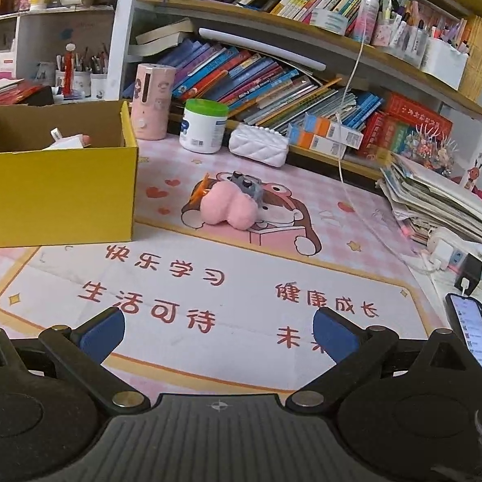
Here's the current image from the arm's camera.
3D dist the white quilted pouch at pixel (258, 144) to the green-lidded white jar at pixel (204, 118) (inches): 5
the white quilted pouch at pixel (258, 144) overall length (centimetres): 12
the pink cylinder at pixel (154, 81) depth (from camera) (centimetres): 55
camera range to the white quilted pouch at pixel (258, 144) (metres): 0.60
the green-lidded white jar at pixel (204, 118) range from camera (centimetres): 57
